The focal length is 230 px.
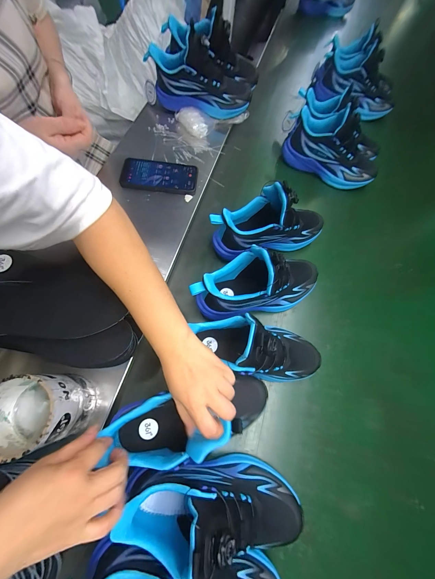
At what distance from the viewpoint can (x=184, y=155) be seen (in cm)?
55.9

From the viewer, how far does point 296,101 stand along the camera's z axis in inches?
28.47

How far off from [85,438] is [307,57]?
135.6 cm

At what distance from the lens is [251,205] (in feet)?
1.438

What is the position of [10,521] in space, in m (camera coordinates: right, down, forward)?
(-0.161, 0.181, 0.178)

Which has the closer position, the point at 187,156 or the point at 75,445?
the point at 75,445

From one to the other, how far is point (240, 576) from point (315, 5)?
187.9 cm

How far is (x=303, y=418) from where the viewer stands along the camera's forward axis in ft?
1.304

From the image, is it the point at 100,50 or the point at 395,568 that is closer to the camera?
the point at 395,568

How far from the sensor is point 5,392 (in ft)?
0.893

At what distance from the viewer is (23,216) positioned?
20.0 centimetres

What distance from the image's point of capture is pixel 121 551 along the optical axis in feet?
0.875

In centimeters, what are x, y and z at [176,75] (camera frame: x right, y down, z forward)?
(-9.2, -48.5, 51.9)

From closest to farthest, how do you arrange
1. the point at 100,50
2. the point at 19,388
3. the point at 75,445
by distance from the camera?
the point at 75,445 → the point at 19,388 → the point at 100,50

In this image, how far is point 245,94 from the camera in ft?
1.807

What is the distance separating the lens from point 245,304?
393 mm

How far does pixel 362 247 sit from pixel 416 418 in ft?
1.162

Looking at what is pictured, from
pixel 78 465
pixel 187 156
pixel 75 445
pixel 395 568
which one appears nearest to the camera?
pixel 78 465

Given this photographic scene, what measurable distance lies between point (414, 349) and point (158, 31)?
1.060 metres

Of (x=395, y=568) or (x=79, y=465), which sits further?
(x=395, y=568)

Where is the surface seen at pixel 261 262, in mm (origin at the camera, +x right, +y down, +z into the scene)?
(79, -48, 407)

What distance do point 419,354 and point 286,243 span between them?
0.364m

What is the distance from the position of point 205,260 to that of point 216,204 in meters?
0.162
